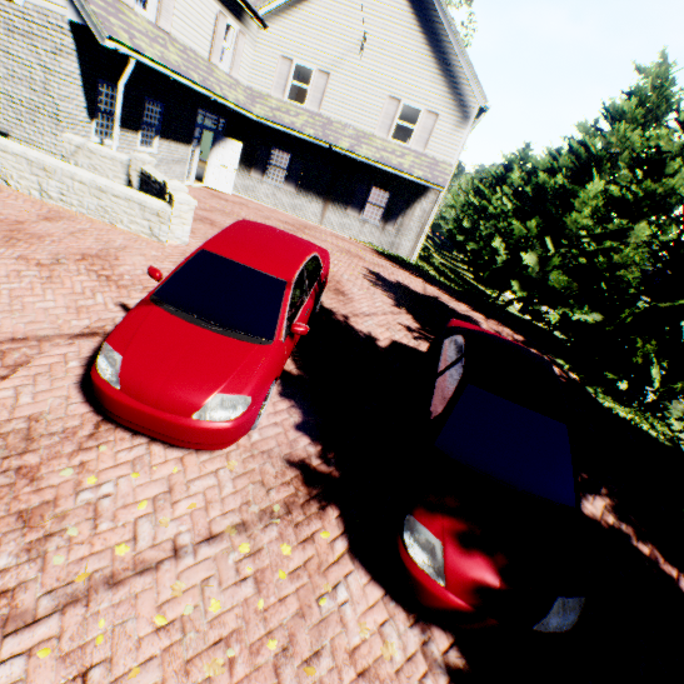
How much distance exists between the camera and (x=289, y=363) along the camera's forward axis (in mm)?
6438

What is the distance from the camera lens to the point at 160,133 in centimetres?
1397

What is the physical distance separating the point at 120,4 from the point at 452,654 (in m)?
15.0

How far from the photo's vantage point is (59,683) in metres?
2.65

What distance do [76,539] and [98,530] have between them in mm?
168

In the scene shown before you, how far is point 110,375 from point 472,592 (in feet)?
13.4

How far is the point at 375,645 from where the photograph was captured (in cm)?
350

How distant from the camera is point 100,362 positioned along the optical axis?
4.29 meters

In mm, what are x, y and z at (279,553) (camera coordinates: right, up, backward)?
(-628, -2107, -3907)

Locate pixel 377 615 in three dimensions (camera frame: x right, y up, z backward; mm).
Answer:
(325, -2591, -3713)

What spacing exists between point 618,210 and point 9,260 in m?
17.5

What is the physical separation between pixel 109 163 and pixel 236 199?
8432mm

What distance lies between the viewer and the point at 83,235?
7.42 meters

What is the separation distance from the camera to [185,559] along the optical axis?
3577 millimetres

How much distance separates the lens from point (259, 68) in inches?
710

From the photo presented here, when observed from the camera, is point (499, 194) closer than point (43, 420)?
No

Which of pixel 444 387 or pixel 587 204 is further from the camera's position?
pixel 587 204

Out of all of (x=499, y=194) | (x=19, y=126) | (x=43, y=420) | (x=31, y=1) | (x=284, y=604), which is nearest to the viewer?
(x=284, y=604)

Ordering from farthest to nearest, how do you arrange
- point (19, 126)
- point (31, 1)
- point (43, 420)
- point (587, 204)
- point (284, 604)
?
point (587, 204), point (19, 126), point (31, 1), point (43, 420), point (284, 604)

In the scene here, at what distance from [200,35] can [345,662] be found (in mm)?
17866

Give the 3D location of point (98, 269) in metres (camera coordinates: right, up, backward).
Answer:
(-4.08, 1.20, -6.61)

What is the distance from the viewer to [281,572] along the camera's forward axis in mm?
3755
